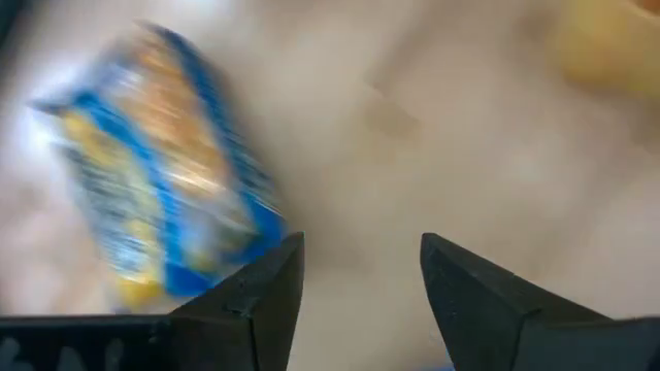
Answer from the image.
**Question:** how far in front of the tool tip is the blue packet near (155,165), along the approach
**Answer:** 7.2 cm.

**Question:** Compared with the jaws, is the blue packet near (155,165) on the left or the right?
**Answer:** Left.

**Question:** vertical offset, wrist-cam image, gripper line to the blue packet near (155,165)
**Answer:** 0.7 cm up.

